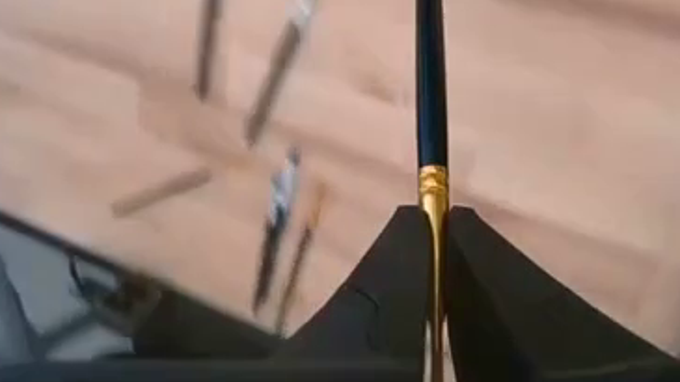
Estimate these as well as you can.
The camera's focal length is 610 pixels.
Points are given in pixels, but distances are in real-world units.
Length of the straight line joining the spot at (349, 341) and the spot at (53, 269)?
64.4 cm.
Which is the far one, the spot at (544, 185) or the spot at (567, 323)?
The spot at (544, 185).
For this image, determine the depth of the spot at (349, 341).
6.3 cm.
